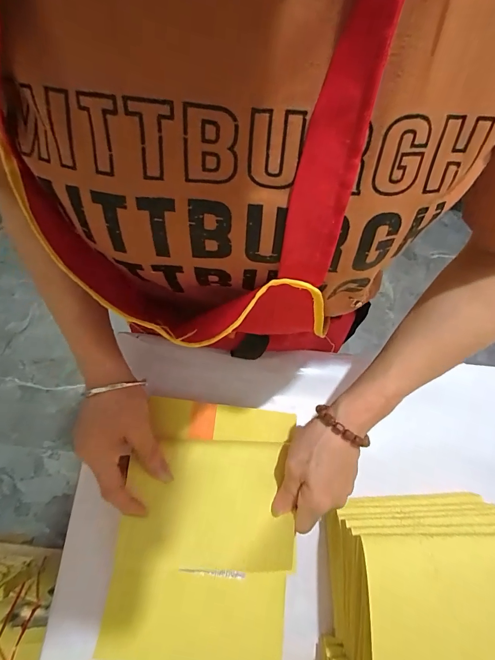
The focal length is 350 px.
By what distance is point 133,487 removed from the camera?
31.7 centimetres

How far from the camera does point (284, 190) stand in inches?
6.15

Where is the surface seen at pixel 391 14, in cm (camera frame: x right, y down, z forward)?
(4.5, -9.9, 10.9)

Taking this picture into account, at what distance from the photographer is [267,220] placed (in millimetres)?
165

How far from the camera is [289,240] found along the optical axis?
17.1 centimetres

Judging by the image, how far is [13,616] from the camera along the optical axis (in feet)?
2.398

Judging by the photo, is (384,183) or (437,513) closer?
(384,183)

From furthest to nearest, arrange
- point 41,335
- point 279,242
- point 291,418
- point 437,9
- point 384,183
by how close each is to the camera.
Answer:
point 41,335 > point 291,418 > point 279,242 > point 384,183 > point 437,9

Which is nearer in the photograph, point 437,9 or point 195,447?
point 437,9

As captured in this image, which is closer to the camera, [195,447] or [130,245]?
[130,245]

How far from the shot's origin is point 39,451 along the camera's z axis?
1197mm

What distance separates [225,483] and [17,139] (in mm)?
304

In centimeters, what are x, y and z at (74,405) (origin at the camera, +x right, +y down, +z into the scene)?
(-62.3, 27.3, 125.7)

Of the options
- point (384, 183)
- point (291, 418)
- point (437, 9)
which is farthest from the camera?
point (291, 418)

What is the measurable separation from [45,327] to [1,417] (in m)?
0.352

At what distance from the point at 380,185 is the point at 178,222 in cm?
9.4

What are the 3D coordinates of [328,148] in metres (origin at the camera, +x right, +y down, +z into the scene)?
(0.033, -0.073, 0.139)

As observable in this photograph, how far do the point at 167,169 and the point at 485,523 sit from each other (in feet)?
1.268

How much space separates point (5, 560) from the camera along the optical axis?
0.996 metres

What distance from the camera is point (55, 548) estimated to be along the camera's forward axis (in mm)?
1038

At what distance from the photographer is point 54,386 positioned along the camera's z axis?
126.3cm

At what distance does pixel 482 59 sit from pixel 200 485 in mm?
347

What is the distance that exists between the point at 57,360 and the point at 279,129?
1.398 metres
